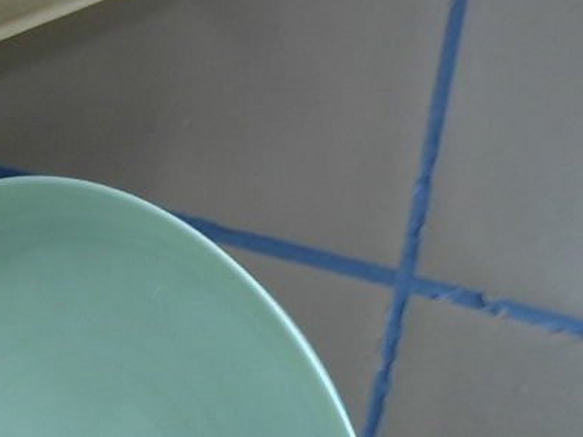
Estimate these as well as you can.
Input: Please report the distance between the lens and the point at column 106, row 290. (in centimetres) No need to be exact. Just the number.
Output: 19
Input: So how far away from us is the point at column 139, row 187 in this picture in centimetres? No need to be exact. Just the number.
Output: 38
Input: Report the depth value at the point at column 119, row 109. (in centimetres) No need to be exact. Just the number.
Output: 38
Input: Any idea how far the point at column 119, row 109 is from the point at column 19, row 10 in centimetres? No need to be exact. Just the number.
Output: 7
